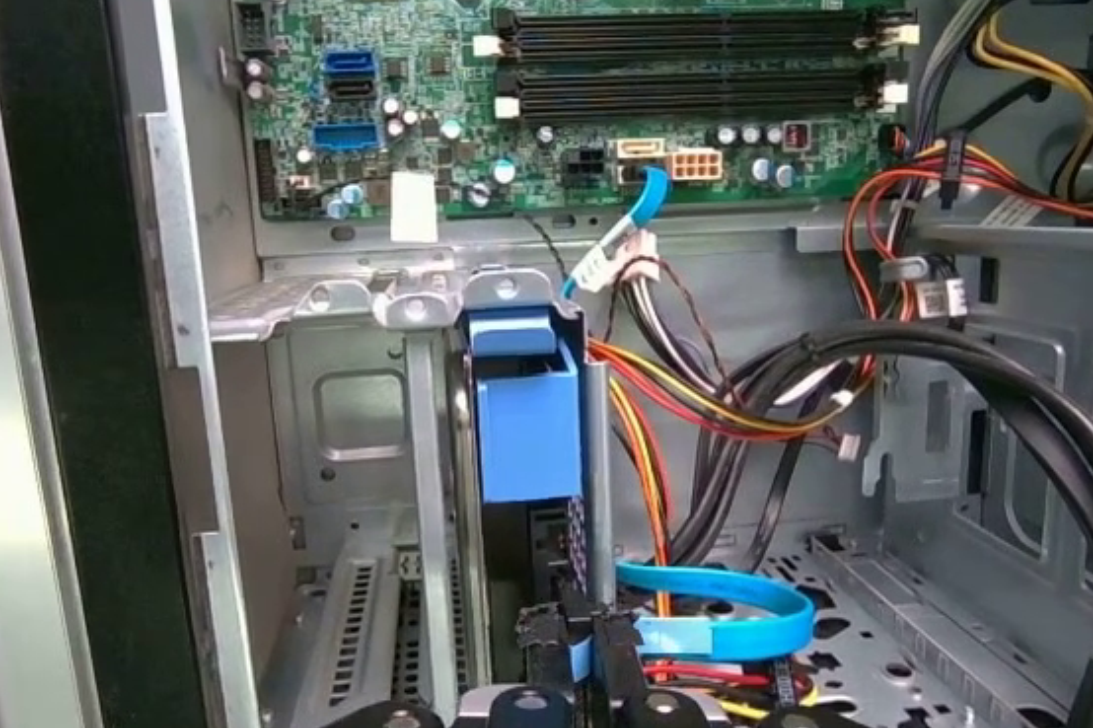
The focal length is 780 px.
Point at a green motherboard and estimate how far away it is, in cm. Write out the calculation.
Location: (523, 38)
Edge pixels: (237, 45), (884, 45)
Size in pixels = 884 - 237 = 647 px
True size ≈ 22.9 cm
Depth = focal length × true size / size in pixels = 780 × 22.9 / 647 = 27.6 cm
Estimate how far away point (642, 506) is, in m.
0.32
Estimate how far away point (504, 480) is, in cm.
16.2
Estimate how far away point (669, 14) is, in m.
0.28
